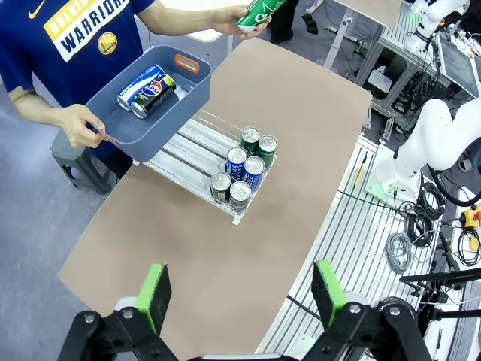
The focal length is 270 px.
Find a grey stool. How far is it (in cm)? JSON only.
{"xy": [69, 157], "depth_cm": 129.9}
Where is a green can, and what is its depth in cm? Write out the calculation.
Pixel: (267, 143)
Edge pixels: (257, 149), (274, 153)
Size in the image = sqrt((274 - 257)**2 + (153 - 149)**2) = 17 px
Actual size ~ 4.7 cm
Depth = focal length * actual size / size in the image = 270 * 4.7 / 17 = 74.6 cm
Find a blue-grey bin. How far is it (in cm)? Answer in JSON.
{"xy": [179, 64], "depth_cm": 64.5}
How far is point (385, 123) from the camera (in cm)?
204.0
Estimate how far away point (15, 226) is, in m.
1.497
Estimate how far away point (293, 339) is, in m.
0.755
